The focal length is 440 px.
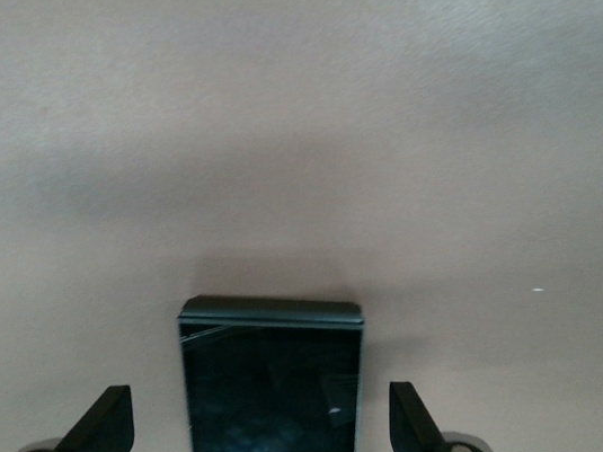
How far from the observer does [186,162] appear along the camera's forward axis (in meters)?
0.164

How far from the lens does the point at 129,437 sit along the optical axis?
14.4cm

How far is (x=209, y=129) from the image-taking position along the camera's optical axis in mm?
160

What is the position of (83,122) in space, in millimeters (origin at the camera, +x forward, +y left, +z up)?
(161, 82, 39)

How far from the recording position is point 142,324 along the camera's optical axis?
0.603 ft

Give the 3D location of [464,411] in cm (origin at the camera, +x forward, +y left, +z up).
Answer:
(18.8, -7.1, -8.1)

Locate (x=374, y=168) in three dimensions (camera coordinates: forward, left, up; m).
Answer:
(0.161, -0.027, 0.021)

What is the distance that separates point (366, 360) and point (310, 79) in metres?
0.115

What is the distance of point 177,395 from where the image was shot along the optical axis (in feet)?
0.635

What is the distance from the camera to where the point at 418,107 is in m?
0.155

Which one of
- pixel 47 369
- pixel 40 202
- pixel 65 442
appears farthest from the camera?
pixel 47 369

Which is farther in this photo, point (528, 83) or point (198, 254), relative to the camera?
point (198, 254)

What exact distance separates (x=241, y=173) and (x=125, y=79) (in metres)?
0.053

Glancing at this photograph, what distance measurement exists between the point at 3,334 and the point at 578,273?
0.241 metres

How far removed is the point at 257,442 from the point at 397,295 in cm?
8.4

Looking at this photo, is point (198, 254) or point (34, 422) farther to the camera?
point (34, 422)

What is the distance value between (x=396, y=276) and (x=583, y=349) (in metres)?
0.083

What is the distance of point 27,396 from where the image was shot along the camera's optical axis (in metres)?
0.197

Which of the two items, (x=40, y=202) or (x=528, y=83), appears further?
(x=40, y=202)

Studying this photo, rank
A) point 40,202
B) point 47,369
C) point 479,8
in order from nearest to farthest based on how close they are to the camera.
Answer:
point 479,8 < point 40,202 < point 47,369

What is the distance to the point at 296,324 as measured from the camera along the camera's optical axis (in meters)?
0.163

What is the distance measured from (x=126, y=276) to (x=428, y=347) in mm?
128

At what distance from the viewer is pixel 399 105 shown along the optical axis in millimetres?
155
